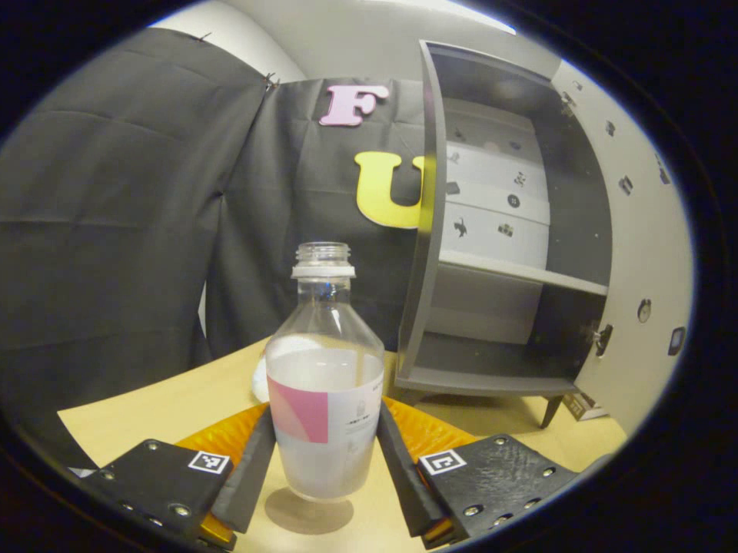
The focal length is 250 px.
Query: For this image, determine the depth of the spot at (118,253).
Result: Around 44.3 centimeters.
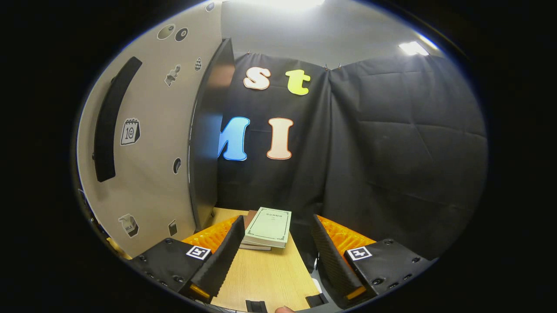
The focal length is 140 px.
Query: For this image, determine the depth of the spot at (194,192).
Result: Around 34.0 centimeters.
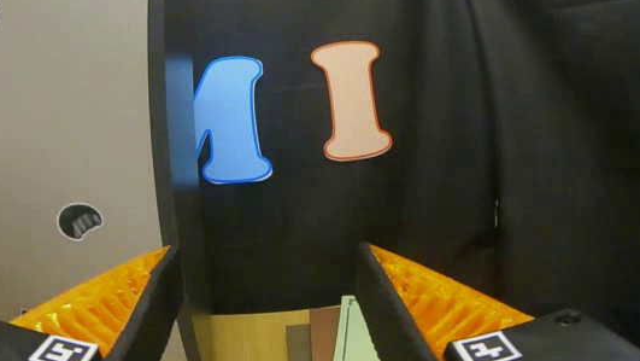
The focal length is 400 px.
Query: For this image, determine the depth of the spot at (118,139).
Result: Around 31.5 centimeters.
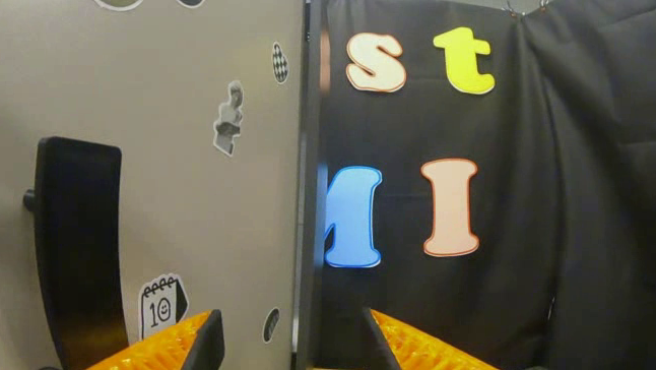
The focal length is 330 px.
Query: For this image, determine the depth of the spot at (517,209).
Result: Around 75.7 centimeters.
